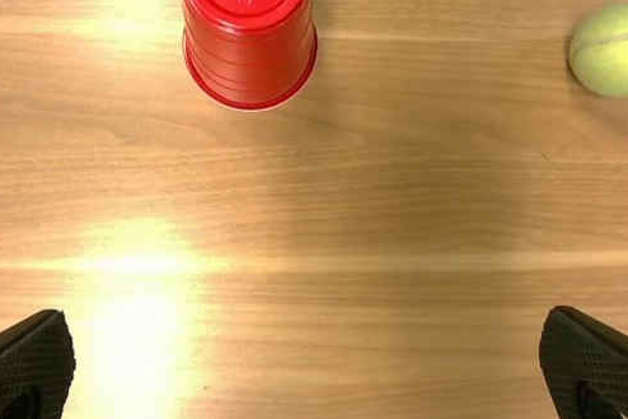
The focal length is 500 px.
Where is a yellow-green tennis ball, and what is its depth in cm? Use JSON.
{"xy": [626, 45], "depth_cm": 31.6}
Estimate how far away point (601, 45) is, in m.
0.33
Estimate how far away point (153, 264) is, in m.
0.34
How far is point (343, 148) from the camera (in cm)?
35.4
